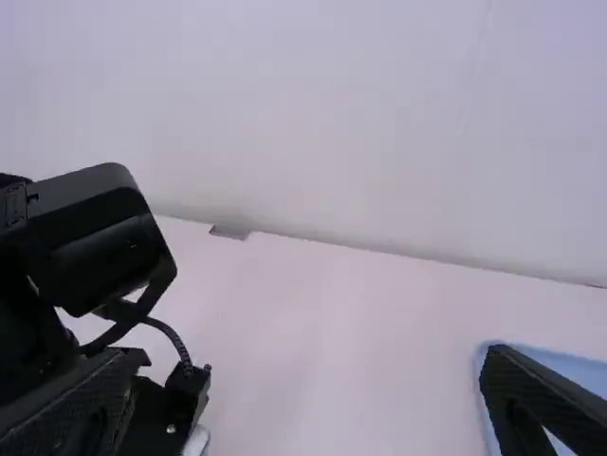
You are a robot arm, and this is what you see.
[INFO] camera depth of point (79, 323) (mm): 434
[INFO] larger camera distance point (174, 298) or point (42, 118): point (42, 118)
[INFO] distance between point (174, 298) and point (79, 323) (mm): 109
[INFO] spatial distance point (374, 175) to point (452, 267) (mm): 187
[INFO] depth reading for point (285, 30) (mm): 474
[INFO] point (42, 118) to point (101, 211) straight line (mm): 615
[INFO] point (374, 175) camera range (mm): 553
